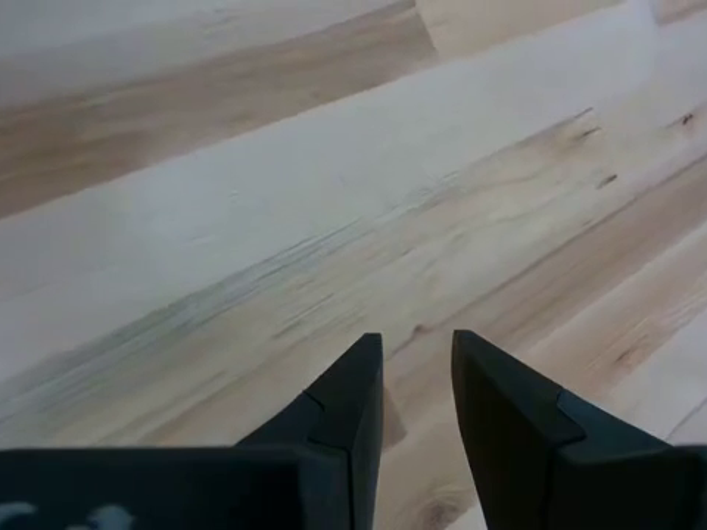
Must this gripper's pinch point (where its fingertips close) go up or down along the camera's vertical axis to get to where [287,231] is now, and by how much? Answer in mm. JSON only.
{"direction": "up", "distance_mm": 32}

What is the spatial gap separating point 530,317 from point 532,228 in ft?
0.135

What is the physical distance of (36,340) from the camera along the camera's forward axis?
14.4 centimetres

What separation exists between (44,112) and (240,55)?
0.216 ft

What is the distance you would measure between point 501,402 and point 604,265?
0.197 metres

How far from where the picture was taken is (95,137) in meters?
0.154

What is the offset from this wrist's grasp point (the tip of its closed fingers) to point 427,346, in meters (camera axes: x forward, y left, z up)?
(0.086, -0.016, -0.013)

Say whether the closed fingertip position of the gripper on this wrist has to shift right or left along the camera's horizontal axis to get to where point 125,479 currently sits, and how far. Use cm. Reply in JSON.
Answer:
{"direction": "left", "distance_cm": 3.1}

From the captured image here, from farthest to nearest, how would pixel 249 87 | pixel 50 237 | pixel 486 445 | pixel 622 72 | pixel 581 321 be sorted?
pixel 622 72 > pixel 581 321 > pixel 249 87 > pixel 50 237 > pixel 486 445

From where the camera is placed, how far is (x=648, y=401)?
24.4cm

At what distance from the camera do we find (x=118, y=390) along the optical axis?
151 millimetres

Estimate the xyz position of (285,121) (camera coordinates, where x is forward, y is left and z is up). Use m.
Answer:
(0.178, 0.025, 0.053)

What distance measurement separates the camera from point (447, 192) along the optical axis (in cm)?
20.3

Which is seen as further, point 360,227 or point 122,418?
point 360,227

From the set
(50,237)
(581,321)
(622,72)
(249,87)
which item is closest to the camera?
(50,237)

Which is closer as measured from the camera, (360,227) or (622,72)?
(360,227)

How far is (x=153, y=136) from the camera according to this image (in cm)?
16.0

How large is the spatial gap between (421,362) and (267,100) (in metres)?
0.118

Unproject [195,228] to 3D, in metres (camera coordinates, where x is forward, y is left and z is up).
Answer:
(0.163, 0.053, 0.012)

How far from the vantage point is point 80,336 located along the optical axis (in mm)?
148

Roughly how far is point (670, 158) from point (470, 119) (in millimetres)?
138

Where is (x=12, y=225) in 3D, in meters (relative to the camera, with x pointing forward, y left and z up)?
(0.144, 0.101, 0.012)

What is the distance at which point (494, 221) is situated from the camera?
0.696 feet

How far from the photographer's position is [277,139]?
0.176 m

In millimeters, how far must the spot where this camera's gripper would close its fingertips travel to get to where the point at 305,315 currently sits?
75

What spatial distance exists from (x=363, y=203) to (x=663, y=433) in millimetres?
208

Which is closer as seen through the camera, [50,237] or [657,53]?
[50,237]
